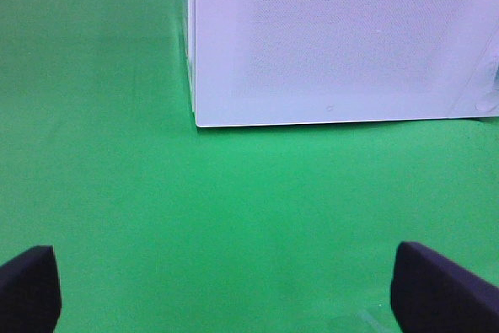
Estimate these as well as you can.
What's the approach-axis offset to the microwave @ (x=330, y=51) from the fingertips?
14.5 inches

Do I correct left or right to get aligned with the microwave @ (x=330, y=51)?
right

